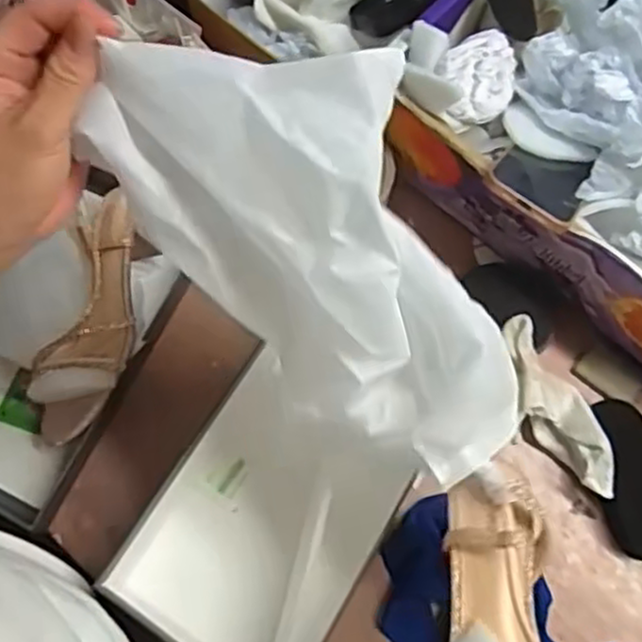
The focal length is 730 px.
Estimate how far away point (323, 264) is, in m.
0.376
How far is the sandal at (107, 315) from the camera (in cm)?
64.8
